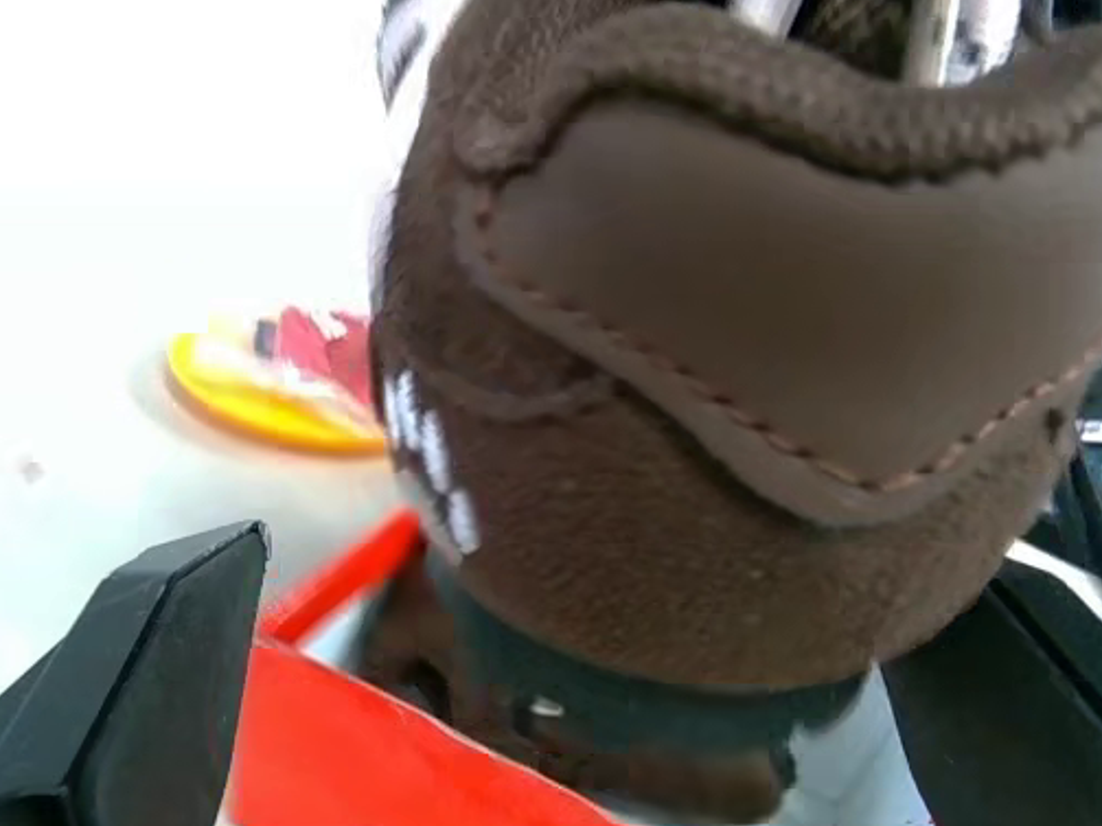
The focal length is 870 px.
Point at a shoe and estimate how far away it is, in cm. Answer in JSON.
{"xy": [754, 310], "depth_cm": 5.7}
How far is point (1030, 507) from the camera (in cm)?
7.0
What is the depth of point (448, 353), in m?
0.068
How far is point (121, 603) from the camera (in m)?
0.078
